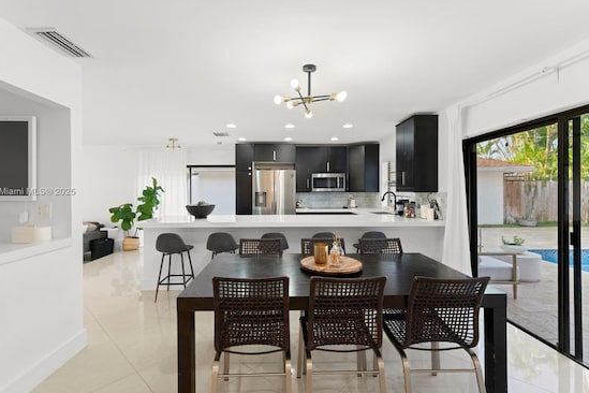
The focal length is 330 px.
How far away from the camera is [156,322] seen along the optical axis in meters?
3.50

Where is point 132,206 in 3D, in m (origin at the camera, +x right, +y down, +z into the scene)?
(-3.71, 0.23, 7.47)

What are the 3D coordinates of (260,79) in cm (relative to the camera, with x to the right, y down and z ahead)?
(-34, -115, 326)

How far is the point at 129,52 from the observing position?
8.36 ft

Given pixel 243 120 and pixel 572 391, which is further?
pixel 243 120

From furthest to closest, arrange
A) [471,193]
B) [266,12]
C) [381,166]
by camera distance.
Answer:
[381,166]
[471,193]
[266,12]

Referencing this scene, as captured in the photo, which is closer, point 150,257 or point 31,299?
point 31,299

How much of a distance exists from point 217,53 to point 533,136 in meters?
3.08

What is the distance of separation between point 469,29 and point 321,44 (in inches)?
39.6

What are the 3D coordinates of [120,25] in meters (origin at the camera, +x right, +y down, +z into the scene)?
(-1.15, -1.13, 2.14)

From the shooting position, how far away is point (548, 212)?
10.4ft

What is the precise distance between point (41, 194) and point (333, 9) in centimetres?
267

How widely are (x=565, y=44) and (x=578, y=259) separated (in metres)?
1.70

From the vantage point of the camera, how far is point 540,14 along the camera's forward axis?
2.12 metres

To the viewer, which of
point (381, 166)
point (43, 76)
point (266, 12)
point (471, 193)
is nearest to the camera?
point (266, 12)

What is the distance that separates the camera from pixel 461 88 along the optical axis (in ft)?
12.0

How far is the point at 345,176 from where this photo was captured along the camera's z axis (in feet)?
24.7

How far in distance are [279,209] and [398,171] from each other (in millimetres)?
2709

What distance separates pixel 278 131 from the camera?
5986mm

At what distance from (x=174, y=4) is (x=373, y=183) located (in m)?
5.91

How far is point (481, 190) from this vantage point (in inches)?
165

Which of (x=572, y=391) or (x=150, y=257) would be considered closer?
(x=572, y=391)

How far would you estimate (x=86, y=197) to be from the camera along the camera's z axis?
7602 millimetres
